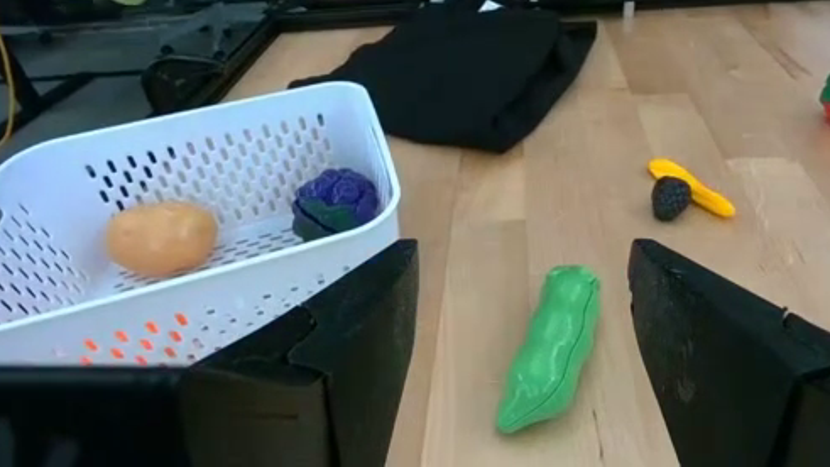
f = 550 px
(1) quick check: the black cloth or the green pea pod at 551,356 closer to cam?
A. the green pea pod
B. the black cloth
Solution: A.
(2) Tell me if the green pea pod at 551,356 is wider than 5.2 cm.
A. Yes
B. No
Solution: B.
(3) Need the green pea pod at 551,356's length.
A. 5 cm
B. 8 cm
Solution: B.
